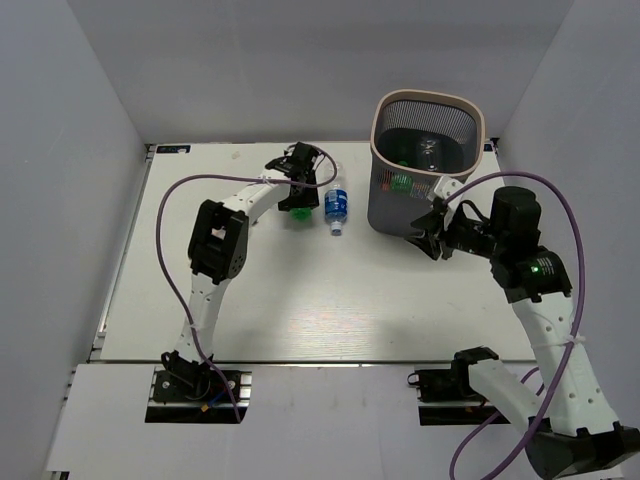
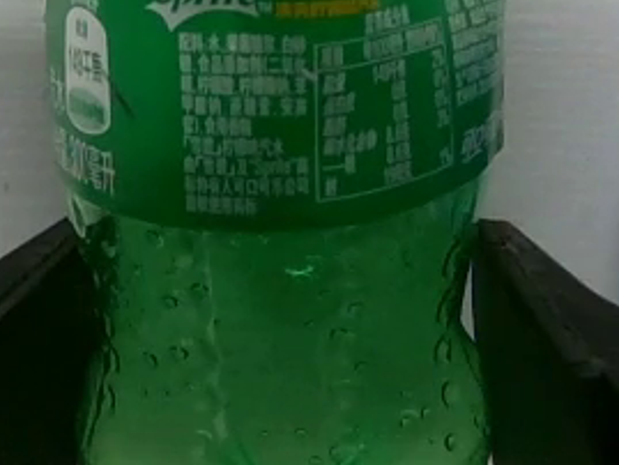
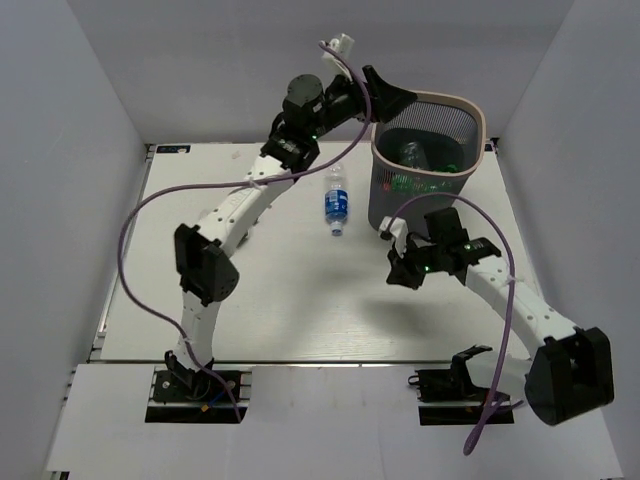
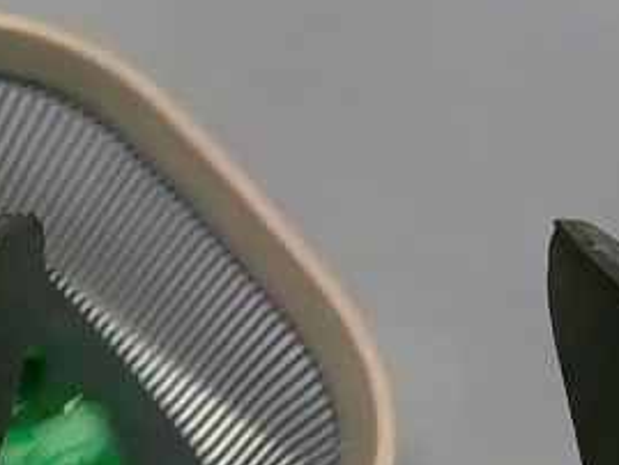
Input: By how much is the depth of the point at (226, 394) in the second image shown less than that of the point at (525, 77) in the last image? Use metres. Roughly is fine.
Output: 0.46 m
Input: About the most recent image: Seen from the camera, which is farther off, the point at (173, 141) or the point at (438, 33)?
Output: the point at (438, 33)
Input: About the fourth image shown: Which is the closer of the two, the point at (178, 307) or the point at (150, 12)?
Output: the point at (178, 307)
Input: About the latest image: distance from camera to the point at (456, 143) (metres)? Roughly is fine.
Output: 0.61 m
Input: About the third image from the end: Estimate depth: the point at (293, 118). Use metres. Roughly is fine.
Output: 0.10 m
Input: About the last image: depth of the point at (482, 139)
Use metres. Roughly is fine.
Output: 0.61 m
